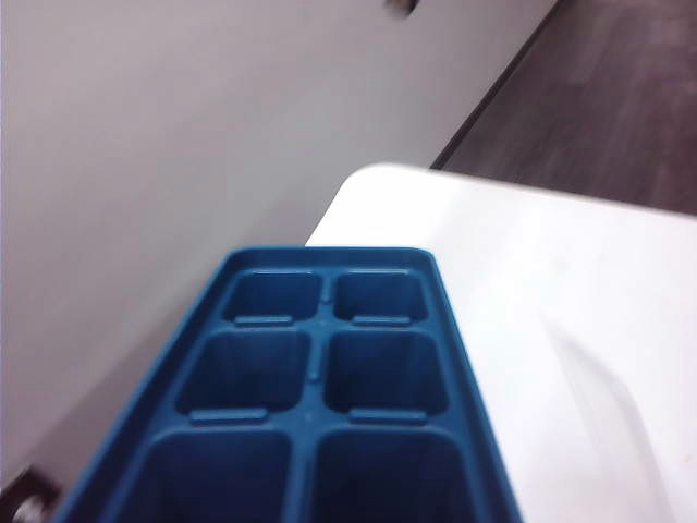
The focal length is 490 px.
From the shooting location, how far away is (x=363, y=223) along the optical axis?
549 millimetres

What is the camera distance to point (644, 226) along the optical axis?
19.05 inches

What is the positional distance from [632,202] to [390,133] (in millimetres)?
765

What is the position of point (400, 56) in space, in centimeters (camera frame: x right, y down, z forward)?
(11.5, -55.8, 134.0)

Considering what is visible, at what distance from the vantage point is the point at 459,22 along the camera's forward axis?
1.603m

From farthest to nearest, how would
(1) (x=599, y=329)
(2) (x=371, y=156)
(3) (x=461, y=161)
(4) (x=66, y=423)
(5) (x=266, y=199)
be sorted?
(3) (x=461, y=161), (2) (x=371, y=156), (5) (x=266, y=199), (4) (x=66, y=423), (1) (x=599, y=329)

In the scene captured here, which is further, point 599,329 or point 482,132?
point 482,132

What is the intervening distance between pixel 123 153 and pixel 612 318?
0.665 meters

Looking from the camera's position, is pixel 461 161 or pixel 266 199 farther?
pixel 461 161

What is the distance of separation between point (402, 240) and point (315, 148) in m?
0.659

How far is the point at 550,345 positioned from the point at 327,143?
0.863m

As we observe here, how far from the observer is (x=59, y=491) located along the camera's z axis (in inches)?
30.30

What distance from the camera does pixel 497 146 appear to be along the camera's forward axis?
1.833 m

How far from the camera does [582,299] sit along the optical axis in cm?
42.9

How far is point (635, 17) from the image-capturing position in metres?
2.536

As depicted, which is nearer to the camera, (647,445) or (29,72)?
(647,445)

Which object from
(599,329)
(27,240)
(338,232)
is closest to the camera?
(599,329)

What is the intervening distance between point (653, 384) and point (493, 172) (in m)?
1.430

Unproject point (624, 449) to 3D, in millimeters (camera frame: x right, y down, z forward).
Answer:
(178, 125, 332)

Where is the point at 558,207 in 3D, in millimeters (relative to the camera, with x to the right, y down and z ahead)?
(212, -58, 525)

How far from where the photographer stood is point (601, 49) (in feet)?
7.562

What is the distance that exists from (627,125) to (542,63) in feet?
2.112

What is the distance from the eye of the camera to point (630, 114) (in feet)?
6.098
